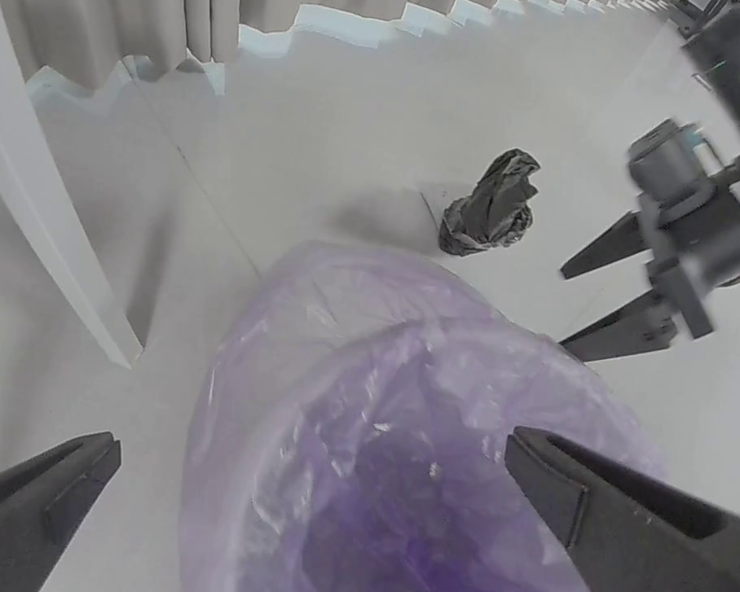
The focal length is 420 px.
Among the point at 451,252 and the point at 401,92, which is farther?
the point at 401,92

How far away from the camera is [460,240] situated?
52.5cm

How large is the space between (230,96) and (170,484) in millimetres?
557

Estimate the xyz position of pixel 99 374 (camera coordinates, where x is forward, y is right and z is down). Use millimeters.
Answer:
(370, -265, 87)

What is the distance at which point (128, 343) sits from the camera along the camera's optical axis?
0.352 meters

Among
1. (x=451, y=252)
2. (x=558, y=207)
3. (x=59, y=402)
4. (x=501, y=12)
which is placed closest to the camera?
(x=59, y=402)

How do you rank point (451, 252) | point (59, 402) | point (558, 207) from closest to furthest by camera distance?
point (59, 402) < point (451, 252) < point (558, 207)

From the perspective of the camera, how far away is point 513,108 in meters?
0.783

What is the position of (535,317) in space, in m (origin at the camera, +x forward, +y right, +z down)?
(0.551, 0.216, 0.031)

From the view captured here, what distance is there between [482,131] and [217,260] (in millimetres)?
520

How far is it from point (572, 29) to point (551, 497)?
1.518 metres

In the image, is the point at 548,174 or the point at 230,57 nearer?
the point at 230,57

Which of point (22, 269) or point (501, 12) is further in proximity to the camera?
point (501, 12)

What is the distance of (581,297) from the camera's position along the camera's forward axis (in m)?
0.588

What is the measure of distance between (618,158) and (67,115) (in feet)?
3.385

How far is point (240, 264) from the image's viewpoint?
473mm

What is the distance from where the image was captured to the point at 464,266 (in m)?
0.563

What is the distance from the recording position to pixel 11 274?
14.96 inches

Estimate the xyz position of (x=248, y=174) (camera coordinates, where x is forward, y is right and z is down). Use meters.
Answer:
(0.538, -0.161, -0.162)

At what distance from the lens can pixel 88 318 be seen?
0.286 m

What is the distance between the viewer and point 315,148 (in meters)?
0.592

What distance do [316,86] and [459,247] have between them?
379 millimetres
